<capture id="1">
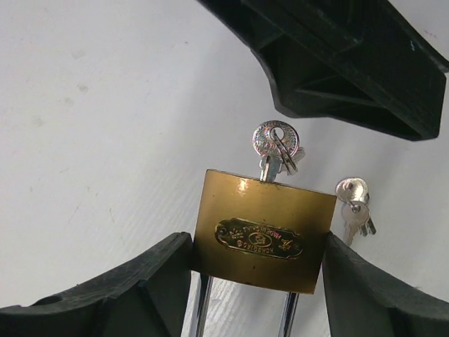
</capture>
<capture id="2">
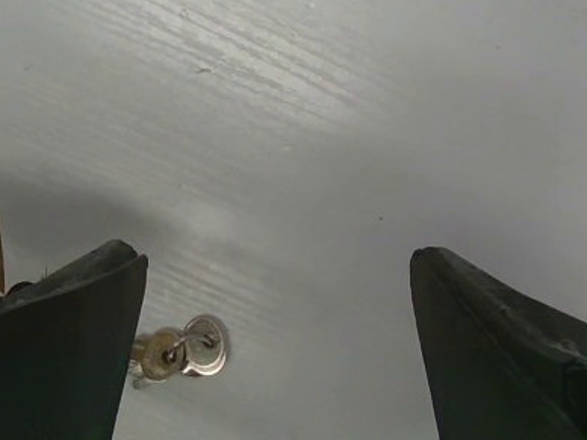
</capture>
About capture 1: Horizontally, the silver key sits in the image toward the right.
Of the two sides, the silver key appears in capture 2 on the left.
